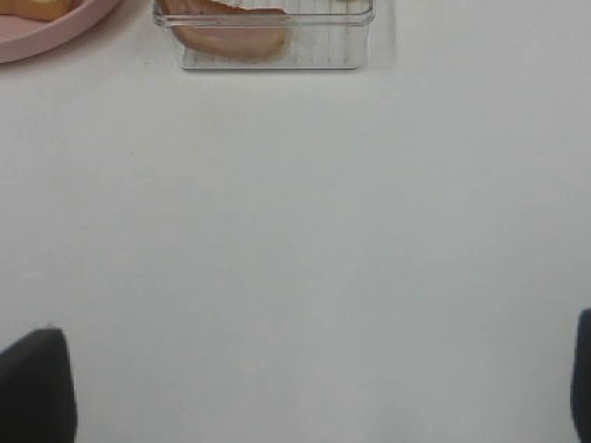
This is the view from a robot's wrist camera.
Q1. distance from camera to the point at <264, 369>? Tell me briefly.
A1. Roughly 33.2 cm from the viewpoint.

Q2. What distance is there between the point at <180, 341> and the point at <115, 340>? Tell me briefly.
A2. That's roughly 3.2 cm.

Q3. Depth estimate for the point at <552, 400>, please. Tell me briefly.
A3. 31.7 cm.

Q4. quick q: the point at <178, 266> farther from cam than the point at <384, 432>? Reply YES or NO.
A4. YES

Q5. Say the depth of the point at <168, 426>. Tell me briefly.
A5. The depth is 32.2 cm.

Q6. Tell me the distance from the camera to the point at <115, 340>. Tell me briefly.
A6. Approximately 34.5 cm.

